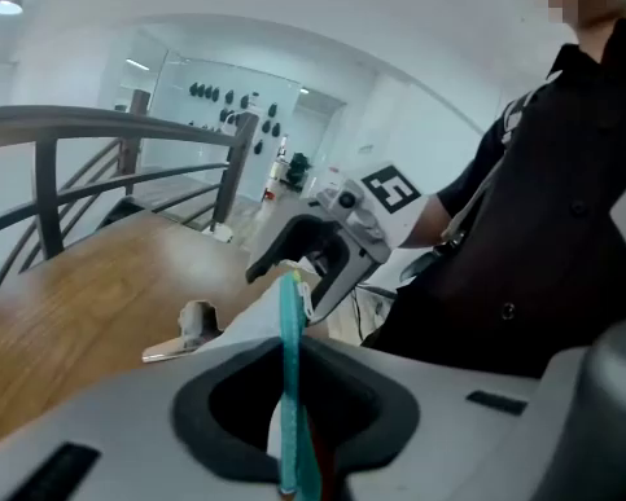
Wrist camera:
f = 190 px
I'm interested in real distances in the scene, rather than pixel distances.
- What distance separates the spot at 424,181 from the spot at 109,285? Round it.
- approximately 2.13 metres
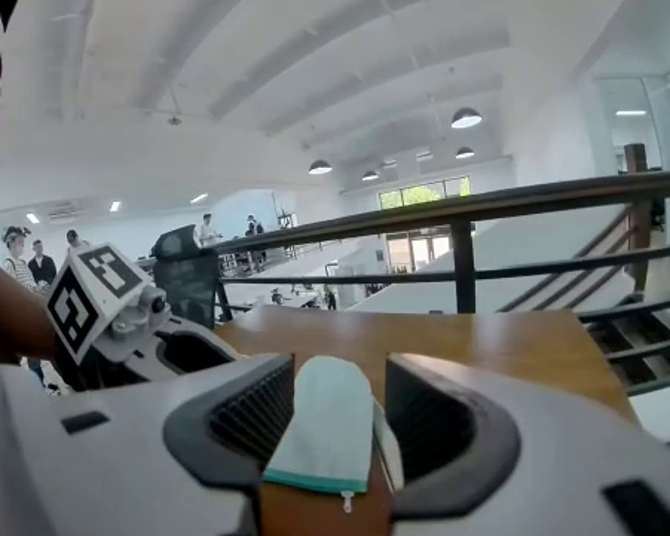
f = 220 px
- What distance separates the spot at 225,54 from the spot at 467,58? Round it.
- approximately 4.06 metres
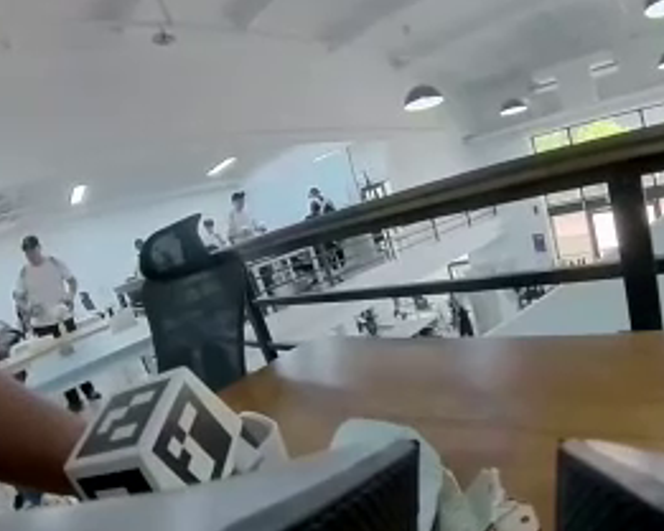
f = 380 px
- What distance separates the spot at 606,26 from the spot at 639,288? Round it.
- approximately 5.98 metres
